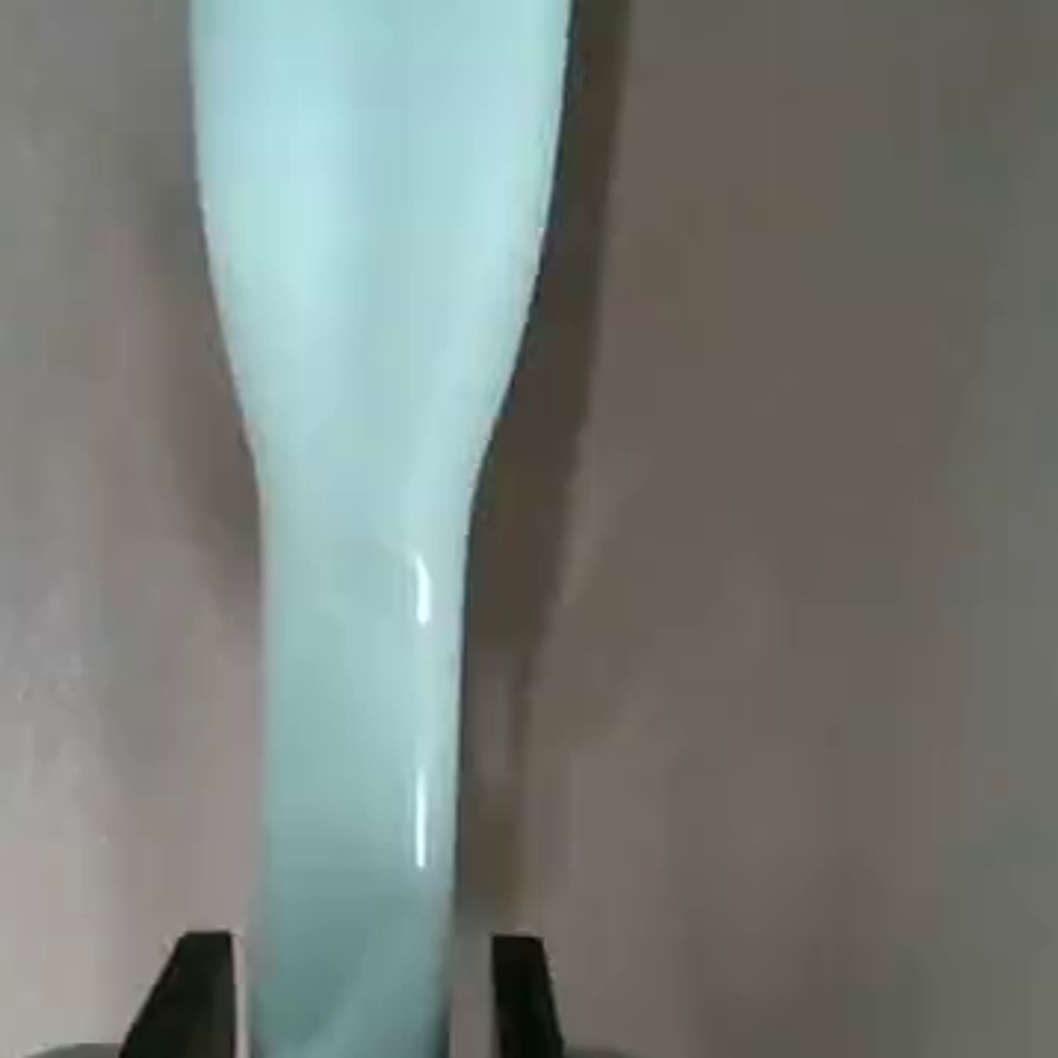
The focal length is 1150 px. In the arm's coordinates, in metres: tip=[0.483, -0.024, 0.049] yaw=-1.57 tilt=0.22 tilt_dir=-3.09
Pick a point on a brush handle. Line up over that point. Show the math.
Brush handle: at (376, 36)
Spot straight below the gripper: (364, 993)
Error right in the image ≈ 0.005 m
Error up in the image ≈ 0.116 m
Image right, in the arm's axes = (cos(yaw), sin(yaw)) = (cos(-1.57), sin(-1.57)) = (0.001, -1.000)
Image up, in the arm's axes = (-sin(yaw), cos(yaw)) = (1.000, 0.001)
Move = error right * image right + error up * image up = 0.005 * (0.001, -1.000) + 0.116 * (1.000, 0.001) = (0.116, -0.005) m
New position = tip + move = (0.483, -0.024) + (0.116, -0.005) = (0.599, -0.029) m
Length of the move = sqrt(0.116^2 + (-0.005)^2) = 0.116 m
Lined up before the move (within 0.02 m)? 0.116 >= 0.02, so no
